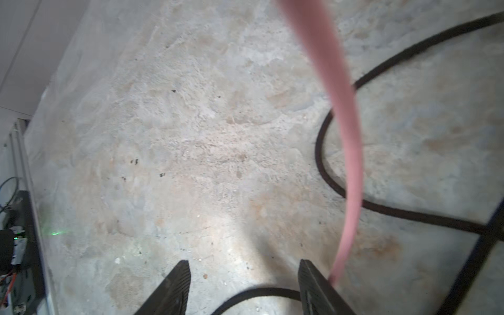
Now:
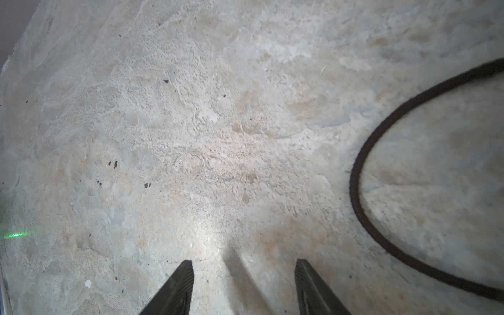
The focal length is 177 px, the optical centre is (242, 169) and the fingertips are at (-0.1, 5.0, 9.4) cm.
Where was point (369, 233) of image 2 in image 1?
[332, 187]
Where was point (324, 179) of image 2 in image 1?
[297, 151]
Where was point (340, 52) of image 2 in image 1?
[304, 53]
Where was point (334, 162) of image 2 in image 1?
[303, 136]
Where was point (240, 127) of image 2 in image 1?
[232, 120]
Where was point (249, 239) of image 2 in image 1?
[243, 205]
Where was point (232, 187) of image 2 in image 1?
[228, 167]
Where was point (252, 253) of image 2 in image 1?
[246, 216]
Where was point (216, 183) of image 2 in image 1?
[215, 165]
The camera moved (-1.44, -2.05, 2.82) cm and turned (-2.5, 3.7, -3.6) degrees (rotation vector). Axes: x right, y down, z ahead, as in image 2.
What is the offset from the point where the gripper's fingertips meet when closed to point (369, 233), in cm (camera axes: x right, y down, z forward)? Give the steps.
Same point in image 1: (332, 187)
Lens distortion: small
Corrected for the turn = (332, 187) rotated by (2.5, -3.7, 3.6) degrees = (317, 184)
Shift in x = 317 - 369 = -52 px
Pixels from centre = 317 - 242 = 75 px
Depth = (focal length * move right - pixels from centre * move ahead) / shift = (177 * (-1.44) - 75 * 2.82) / (-52) = (-254.88 - 211.5) / (-52) = -466.38 / (-52) = 9.0 cm
Right of the camera ≈ 6.5 cm
Down from the camera ≈ 3.0 cm
From the fingertips = (right, down, depth) - fingertips = (6.5, 3.0, 9.0) - (-0.1, 5.0, 9.4) = (6.6, -2.0, -0.4) cm
Between the fingers? no
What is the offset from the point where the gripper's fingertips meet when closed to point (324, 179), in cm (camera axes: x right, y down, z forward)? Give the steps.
Same point in image 1: (297, 151)
Lens distortion: small
Corrected for the turn = (297, 151) rotated by (2.5, -3.7, 3.6) degrees = (286, 147)
Shift in x = 286 - 324 = -38 px
Pixels from centre = 286 - 242 = 44 px
Depth = (focal length * move right - pixels from centre * move ahead) / shift = (177 * (-1.44) - 44 * 2.82) / (-38) = (-254.88 - 124.08) / (-38) = -378.96 / (-38) = 10.0 cm
Right of the camera = (x - centre x) * depth / focal length = (324 - 242) * 10.0 / 177 = 4.6 cm
Down from the camera = (y - centre y) * depth / focal length = (179 - 169) * 10.0 / 177 = 0.6 cm
From the fingertips = (right, down, depth) - fingertips = (4.6, 0.6, 10.0) - (-0.1, 5.0, 9.4) = (4.7, -4.4, 0.6) cm
Between the fingers? no
